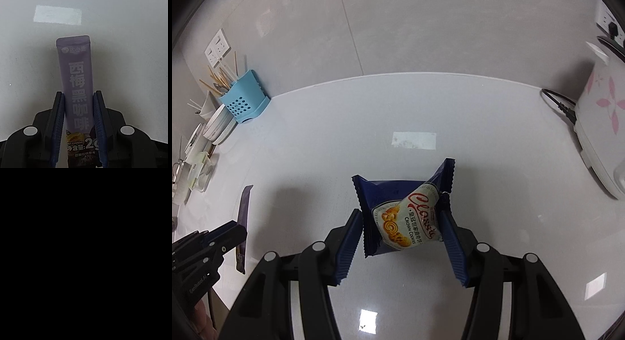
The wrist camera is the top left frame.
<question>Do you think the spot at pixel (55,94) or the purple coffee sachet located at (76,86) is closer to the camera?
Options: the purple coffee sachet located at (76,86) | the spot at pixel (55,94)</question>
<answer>the purple coffee sachet located at (76,86)</answer>
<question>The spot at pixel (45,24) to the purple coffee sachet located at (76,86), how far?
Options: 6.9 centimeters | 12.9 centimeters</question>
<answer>12.9 centimeters</answer>
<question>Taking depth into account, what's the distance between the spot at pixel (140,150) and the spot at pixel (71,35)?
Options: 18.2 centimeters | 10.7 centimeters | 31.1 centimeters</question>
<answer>18.2 centimeters</answer>
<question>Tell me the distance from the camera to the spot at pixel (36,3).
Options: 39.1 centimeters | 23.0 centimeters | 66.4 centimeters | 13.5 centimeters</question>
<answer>23.0 centimeters</answer>
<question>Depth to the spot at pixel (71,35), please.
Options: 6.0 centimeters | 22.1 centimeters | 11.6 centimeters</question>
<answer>22.1 centimeters</answer>
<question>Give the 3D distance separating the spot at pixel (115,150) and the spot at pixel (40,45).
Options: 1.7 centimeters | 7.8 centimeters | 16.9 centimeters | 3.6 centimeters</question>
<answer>16.9 centimeters</answer>
